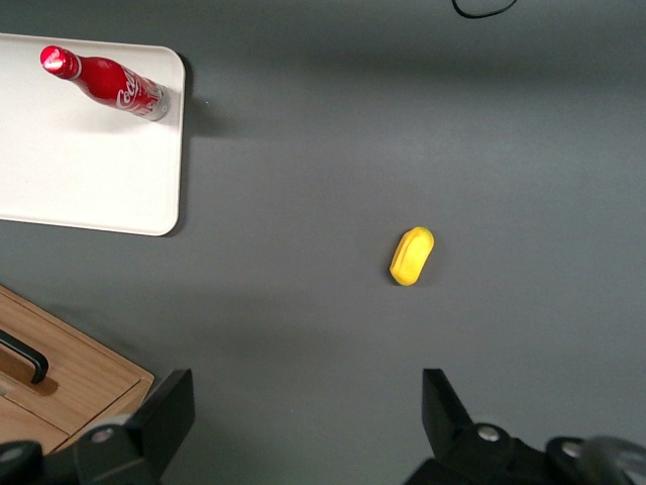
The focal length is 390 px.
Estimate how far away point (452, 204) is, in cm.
55.1
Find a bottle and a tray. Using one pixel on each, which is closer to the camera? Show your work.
Bottle: at (102, 78), depth ~ 42.9 cm
Tray: at (84, 164), depth ~ 57.3 cm
Compare the depths: 42.9 < 57.3
Closer to the camera: bottle
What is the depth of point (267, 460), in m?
0.623
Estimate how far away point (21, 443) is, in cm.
10.0
